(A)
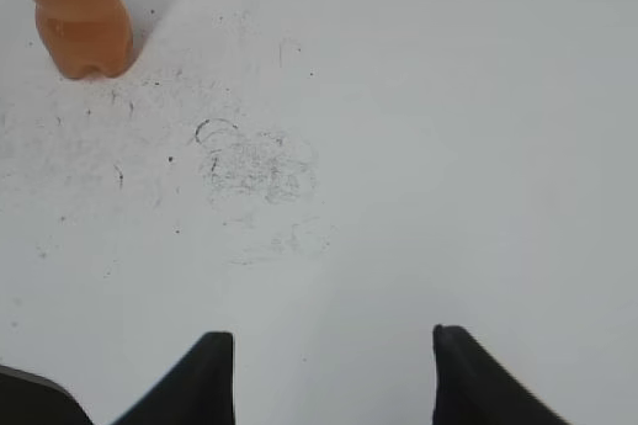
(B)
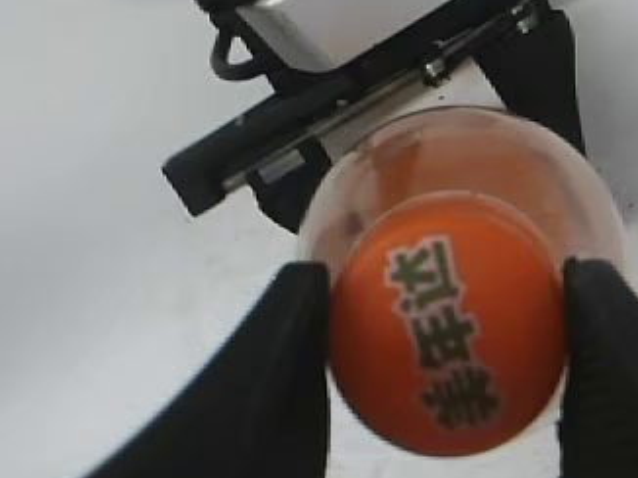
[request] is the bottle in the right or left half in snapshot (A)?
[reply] left
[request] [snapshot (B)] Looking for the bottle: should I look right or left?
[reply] right
